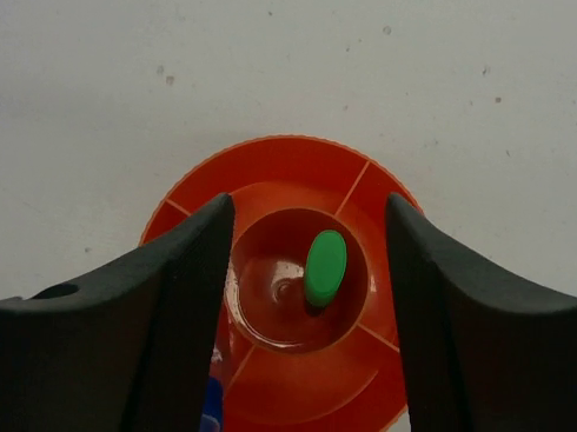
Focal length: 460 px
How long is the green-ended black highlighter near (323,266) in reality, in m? Around 0.033 meters
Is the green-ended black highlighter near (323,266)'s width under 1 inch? Yes
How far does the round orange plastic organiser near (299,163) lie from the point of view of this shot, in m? Around 0.246 meters
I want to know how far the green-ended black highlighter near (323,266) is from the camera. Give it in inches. Around 7.1 inches
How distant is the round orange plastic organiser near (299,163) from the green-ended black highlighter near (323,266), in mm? Around 78 millimeters
